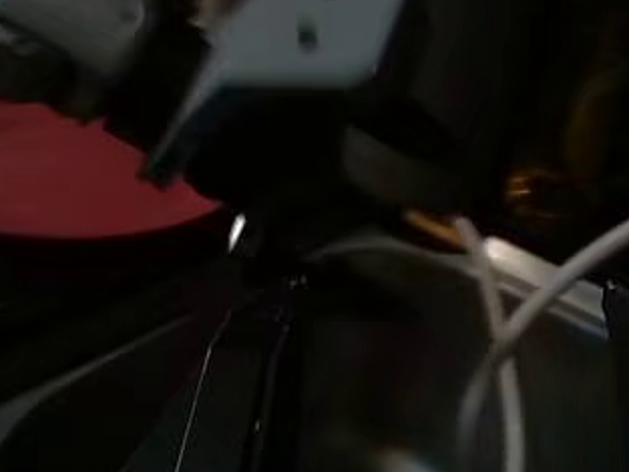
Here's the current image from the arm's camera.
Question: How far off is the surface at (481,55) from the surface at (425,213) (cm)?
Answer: 11.8 centimeters

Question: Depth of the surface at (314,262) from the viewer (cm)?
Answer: 54.1 centimeters

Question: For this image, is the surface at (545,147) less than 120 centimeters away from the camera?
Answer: Yes

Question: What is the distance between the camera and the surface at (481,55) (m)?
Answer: 0.492 meters

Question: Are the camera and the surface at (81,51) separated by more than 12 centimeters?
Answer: Yes

